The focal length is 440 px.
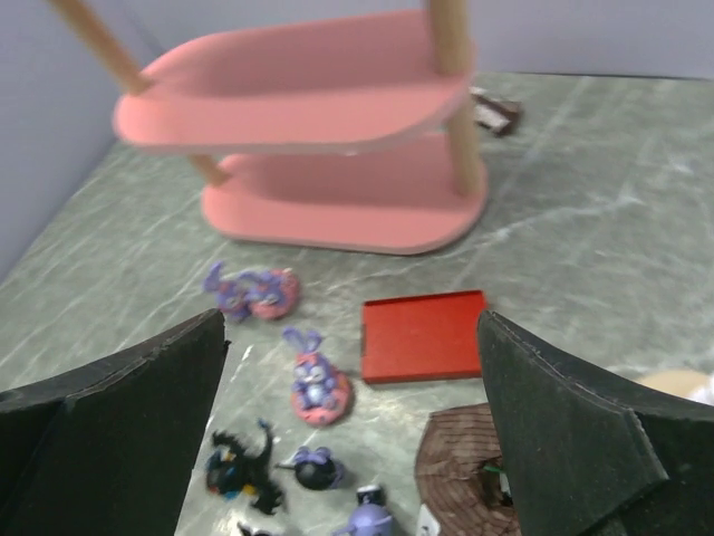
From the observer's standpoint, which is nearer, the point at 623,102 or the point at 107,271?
the point at 623,102

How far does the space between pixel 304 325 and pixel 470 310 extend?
0.630 feet

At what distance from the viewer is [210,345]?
13.4 cm

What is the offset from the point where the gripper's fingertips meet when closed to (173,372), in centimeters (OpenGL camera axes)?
(-4.3, -0.8, 4.0)

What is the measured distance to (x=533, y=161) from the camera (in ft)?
1.761

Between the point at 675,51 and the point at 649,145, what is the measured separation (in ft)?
0.413

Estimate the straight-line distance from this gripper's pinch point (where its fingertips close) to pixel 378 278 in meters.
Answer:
0.365

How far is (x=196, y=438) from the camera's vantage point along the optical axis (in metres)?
0.124

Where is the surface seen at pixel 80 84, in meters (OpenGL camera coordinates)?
(-0.515, 0.328, -0.783)

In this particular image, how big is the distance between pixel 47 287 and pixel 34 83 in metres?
0.347

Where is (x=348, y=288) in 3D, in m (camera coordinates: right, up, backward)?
(-0.020, -0.027, -0.518)

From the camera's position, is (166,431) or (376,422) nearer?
(166,431)

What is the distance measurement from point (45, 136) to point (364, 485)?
30.78 inches

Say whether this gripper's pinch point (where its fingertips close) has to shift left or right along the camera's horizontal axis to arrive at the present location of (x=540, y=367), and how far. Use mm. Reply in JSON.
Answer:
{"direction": "right", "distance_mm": 43}

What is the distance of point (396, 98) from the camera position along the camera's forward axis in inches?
14.45

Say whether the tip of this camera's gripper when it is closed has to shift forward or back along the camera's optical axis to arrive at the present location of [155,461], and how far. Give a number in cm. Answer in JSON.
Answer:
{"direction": "back", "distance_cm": 4.9}

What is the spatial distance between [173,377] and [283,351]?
39.9cm

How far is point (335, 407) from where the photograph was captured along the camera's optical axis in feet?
1.404

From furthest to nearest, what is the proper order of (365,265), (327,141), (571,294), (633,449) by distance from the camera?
(365,265) > (571,294) > (327,141) > (633,449)

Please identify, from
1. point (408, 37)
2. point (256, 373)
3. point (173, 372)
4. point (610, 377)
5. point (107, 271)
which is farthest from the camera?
point (107, 271)

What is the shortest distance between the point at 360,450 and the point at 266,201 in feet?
1.115

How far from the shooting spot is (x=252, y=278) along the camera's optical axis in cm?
47.0

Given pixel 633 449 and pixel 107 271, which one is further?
pixel 107 271

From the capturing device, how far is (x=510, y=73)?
62.5cm

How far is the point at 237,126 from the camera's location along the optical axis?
411mm

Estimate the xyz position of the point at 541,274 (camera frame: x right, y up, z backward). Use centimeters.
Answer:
(18.6, -0.9, -46.1)

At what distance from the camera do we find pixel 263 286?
1.581ft
